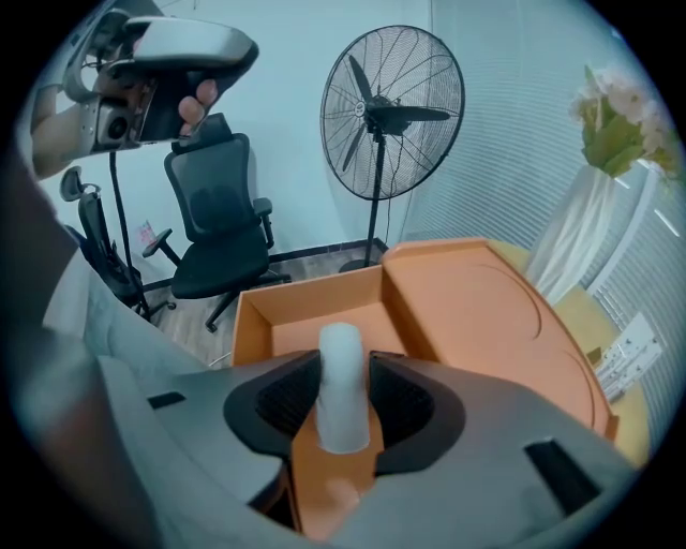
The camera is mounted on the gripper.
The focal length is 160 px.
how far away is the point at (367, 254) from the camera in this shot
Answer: 1.090 m.
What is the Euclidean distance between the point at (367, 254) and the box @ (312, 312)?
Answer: 0.968 m.
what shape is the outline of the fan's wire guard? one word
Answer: round
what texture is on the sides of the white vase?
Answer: twisted vertical ridges
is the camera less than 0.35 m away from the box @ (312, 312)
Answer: Yes.
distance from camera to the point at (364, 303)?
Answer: 0.162 m.
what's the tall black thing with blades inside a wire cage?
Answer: a pedestal fan
